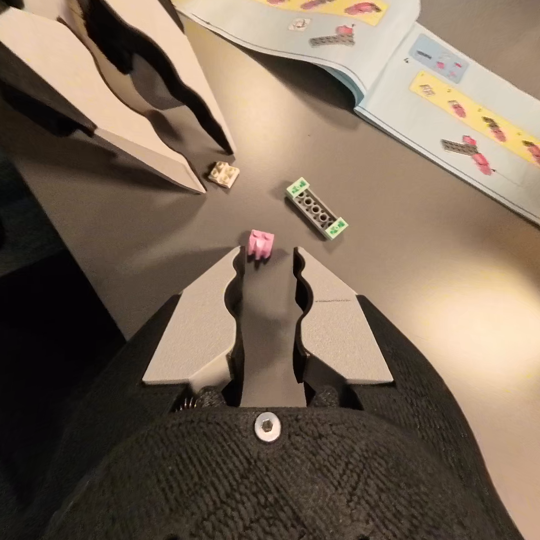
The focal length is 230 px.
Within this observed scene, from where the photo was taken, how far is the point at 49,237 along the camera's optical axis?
810mm

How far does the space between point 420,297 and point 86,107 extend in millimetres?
222

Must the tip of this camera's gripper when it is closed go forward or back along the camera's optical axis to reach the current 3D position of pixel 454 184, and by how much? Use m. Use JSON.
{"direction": "forward", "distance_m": 0.032}

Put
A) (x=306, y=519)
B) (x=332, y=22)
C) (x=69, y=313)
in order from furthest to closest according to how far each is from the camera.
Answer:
(x=69, y=313) → (x=332, y=22) → (x=306, y=519)

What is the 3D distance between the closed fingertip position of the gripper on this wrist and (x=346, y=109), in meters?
0.14

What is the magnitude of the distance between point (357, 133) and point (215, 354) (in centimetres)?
20.2

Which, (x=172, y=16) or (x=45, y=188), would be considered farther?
(x=45, y=188)

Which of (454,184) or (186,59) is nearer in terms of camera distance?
(186,59)

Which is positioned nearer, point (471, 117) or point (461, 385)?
point (461, 385)

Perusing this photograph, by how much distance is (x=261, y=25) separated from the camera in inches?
7.70

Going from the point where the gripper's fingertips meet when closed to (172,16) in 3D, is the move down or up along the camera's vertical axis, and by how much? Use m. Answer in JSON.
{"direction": "up", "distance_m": 0.123}

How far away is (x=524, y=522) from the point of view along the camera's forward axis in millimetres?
138

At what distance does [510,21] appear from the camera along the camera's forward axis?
235mm

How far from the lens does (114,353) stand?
0.753 feet

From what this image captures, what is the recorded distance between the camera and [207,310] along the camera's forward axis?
8.7cm

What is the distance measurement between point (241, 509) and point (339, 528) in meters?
0.02

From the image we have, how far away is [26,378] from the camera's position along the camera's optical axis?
157mm

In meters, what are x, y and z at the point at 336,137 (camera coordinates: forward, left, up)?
(0.184, -0.054, 0.108)

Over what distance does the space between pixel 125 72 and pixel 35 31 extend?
6.2 centimetres

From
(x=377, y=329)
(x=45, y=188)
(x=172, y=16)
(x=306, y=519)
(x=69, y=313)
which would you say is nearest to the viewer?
(x=306, y=519)

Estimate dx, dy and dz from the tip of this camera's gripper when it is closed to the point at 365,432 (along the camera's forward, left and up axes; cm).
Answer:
(-10.4, -2.1, -4.9)

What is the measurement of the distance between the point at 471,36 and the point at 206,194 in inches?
12.08

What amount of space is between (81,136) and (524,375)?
1.164 ft

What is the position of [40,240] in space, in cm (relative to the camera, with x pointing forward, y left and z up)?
(80.5, 81.6, 10.6)

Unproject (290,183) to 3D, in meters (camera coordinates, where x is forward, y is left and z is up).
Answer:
(0.171, -0.015, 0.065)

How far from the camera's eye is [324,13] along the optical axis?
188 mm

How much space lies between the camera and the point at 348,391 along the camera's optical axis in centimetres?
6.3
